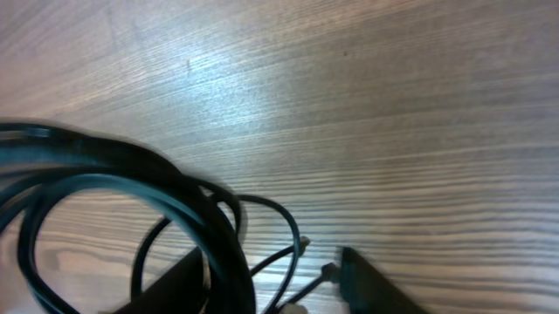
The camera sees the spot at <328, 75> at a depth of 10.1 inches.
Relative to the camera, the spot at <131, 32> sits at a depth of 13.2 inches.
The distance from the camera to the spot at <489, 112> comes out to 8.5 inches.
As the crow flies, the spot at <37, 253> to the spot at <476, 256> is 27.6 inches.
